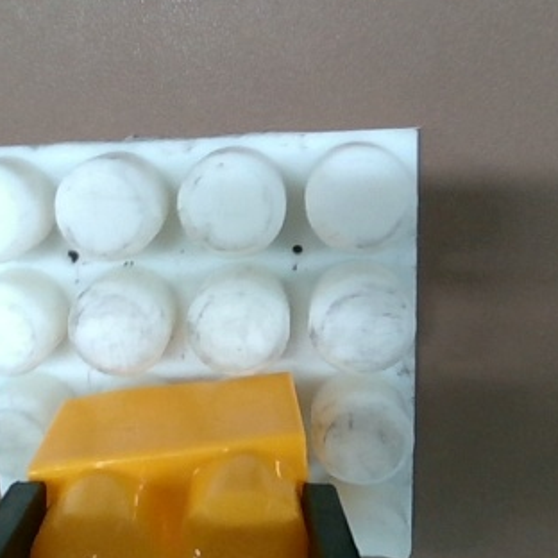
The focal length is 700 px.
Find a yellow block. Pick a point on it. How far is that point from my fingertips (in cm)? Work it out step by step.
Where the fingertips would meet: at (173, 518), depth ≈ 16.4 cm
Yellow block: at (165, 476), depth ≈ 15.5 cm
Ahead = object depth - fingertip depth = 15.5 - 16.4 = -0.9 cm
Right of the fingertips ≈ -0.1 cm
Down from the fingertips ≈ -1.3 cm
Straight-line distance = sqrt(ahead^2 + right^2 + down^2) = sqrt((-0.9)^2 + (-0.1)^2 + (-1.3)^2) = 1.6 cm
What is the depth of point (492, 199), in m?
0.188
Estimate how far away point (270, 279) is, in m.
0.187
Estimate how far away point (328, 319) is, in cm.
18.0
